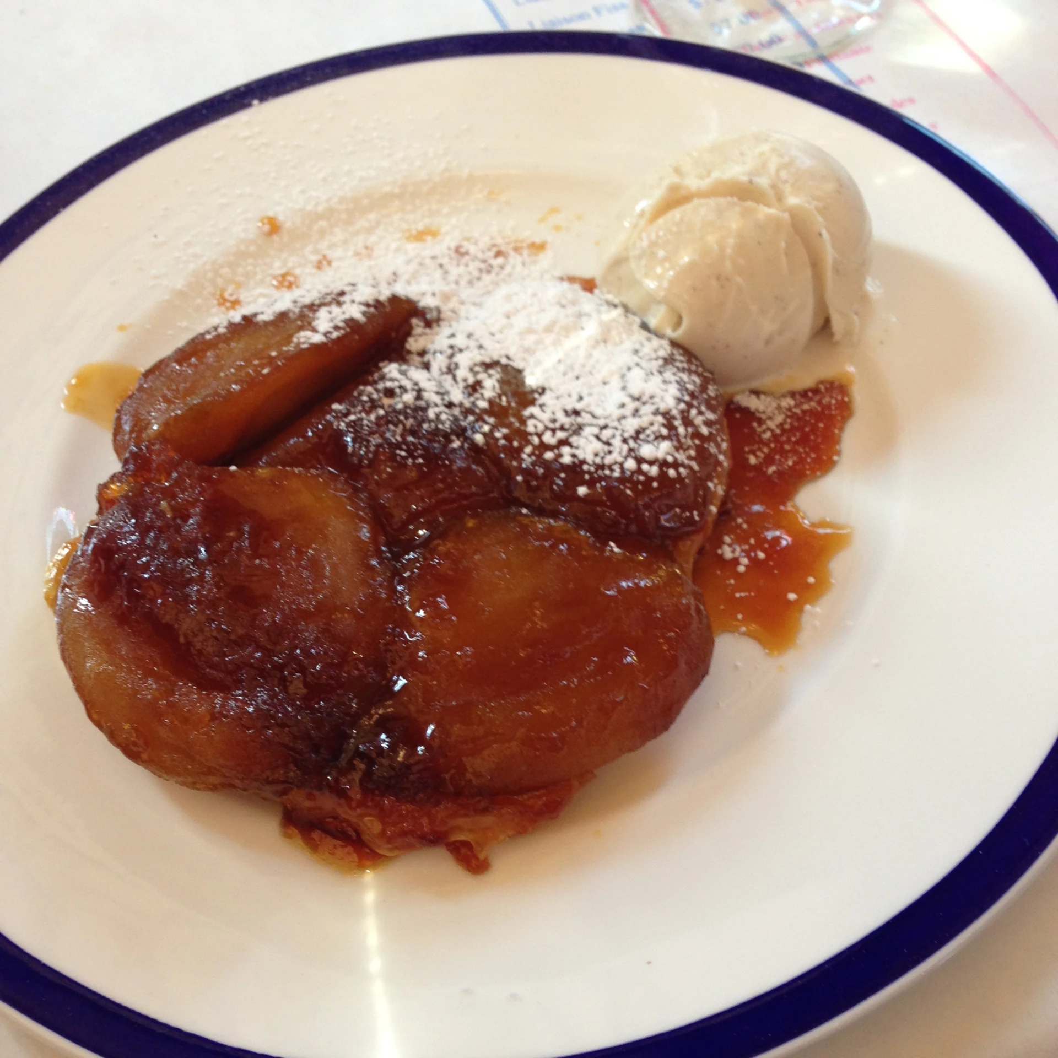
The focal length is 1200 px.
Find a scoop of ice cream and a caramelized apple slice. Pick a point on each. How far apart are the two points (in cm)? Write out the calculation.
Scoop of ice cream: at (746, 253), depth ≈ 26.5 cm
Caramelized apple slice: at (227, 621), depth ≈ 21.7 cm
Offset in the image plane ≈ 12.8 cm
Depth offset = 26.5 − 21.7 = 4.8 cm
Total distance = √(offset in the image plane² + depth offset²) = √(12.8² + 4.8²) = 13.7 cm
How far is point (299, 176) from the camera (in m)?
0.310
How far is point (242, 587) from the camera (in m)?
0.219
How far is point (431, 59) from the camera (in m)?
0.316
